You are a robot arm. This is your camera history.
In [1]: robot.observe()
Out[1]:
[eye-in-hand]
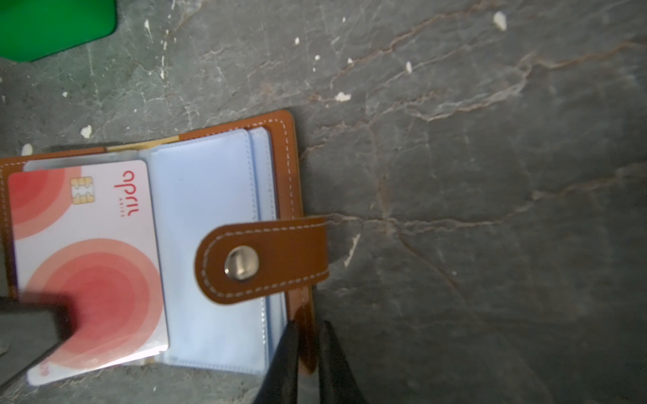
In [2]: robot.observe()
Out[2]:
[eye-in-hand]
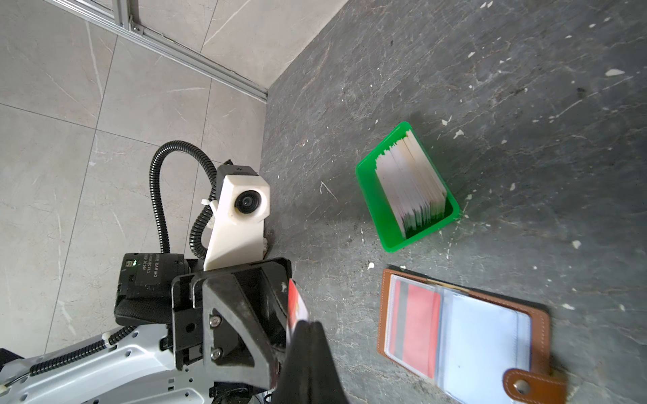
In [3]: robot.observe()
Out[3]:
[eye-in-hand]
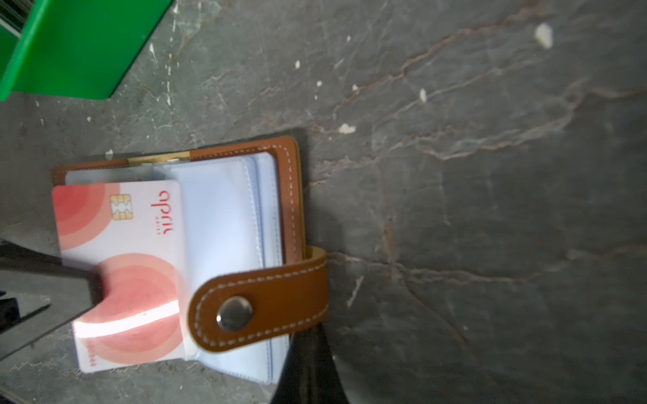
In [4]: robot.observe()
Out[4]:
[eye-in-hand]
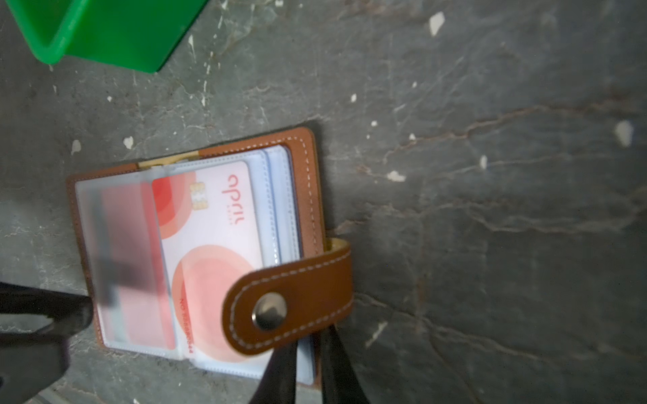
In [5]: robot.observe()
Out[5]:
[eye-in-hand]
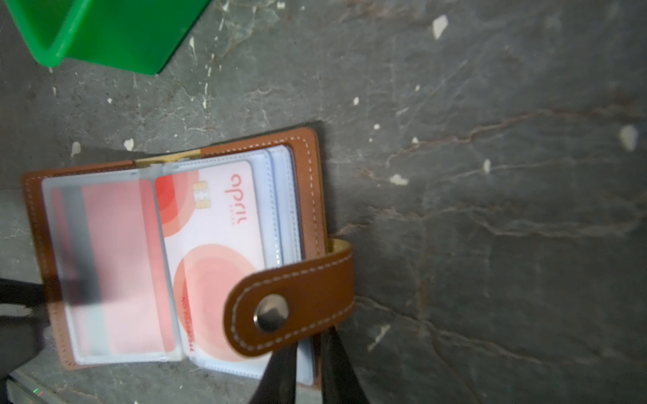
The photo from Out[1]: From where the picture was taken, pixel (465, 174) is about 8.4 cm away.
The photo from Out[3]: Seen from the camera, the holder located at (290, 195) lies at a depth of 9.0 cm.
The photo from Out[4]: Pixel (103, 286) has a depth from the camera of 13.4 cm.
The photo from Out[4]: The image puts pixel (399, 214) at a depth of 8.4 cm.
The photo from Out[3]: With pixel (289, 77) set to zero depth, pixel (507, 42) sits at -2.5 cm.
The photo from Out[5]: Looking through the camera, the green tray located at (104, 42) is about 8.6 cm away.
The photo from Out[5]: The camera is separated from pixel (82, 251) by 11.8 cm.
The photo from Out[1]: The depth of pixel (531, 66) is 7.9 cm.
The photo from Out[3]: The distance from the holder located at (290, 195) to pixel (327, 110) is 3.4 cm.
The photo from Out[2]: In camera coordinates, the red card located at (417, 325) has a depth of 26.3 cm.
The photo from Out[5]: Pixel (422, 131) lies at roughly 7.8 cm from the camera.
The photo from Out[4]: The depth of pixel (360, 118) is 8.5 cm.
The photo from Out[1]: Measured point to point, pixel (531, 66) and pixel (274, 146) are 9.6 cm apart.
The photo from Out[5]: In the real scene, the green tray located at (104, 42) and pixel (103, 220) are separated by 7.7 cm, point to point.
